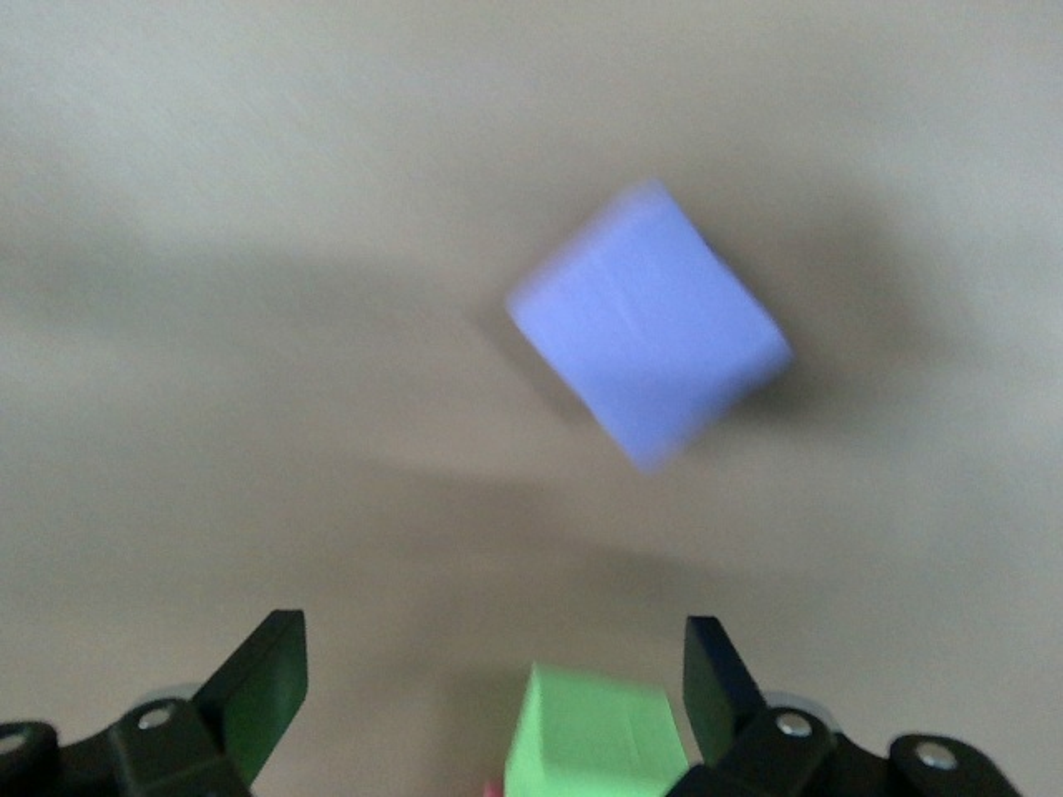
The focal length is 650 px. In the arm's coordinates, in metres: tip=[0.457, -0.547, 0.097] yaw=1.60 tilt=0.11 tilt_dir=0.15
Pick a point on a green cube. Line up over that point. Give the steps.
Green cube: at (590, 731)
Where the gripper would land: (508, 507)
Error right in the picture ≈ 0.030 m
Error up in the picture ≈ -0.076 m
Picture right, in the arm's axes = (cos(yaw), sin(yaw)) = (cos(1.60), sin(1.60)) = (-0.029, 1.000)
Picture up, in the arm's axes = (-sin(yaw), cos(yaw)) = (-1.000, -0.029)
Move = error right · picture right + error up · picture up = 0.030 · (-0.029, 1.000) + (-0.076) · (-1.000, -0.029) = (0.075, 0.032) m
Goal = tip + move = (0.457, -0.547) + (0.075, 0.032) = (0.532, -0.515) m
Distance to move = √(0.075² + 0.032²) = 0.082 m
Lined up before moving (within 0.02 m)? 0.082 ≥ 0.02, so no
